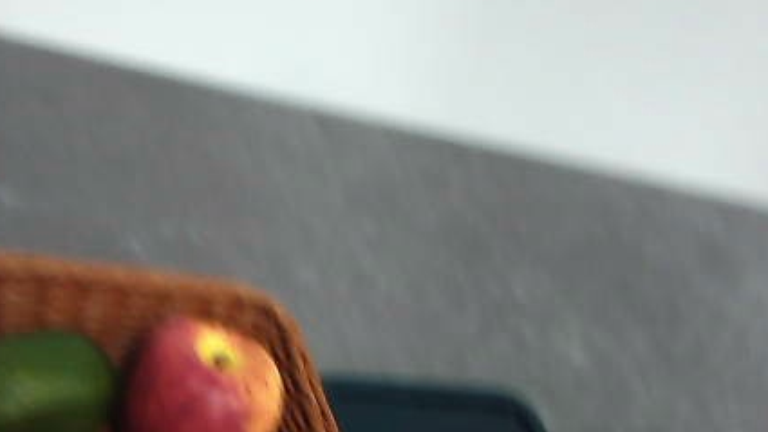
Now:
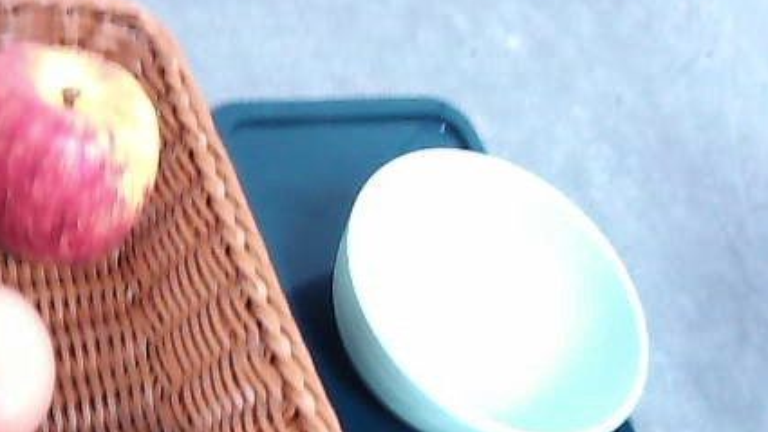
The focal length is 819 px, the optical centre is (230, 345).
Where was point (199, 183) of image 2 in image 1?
out of view
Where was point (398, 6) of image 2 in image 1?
[475, 316]
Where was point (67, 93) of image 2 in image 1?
[217, 357]
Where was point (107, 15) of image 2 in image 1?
[247, 303]
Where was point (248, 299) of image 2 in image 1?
out of view
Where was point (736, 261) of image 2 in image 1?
out of view
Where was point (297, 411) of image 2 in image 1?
out of view
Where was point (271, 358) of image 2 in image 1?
out of view
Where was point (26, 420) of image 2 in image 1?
out of view
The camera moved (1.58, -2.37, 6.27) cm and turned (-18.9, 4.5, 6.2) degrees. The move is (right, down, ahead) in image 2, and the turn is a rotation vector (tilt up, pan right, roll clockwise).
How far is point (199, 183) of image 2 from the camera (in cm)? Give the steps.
In image 1: out of view, so can't triangulate
Depth by eye ~ 31.1 cm
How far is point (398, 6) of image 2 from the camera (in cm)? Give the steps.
In image 1: (475, 316)
Lens distortion: small
With the camera's turn undone = (475, 316) rotated by (18.9, -4.5, -6.2) degrees = (401, 11)
Disparity in y = 11 - 6 = 5 px, too small to triangulate
Depth by eye ~ 50.5 cm
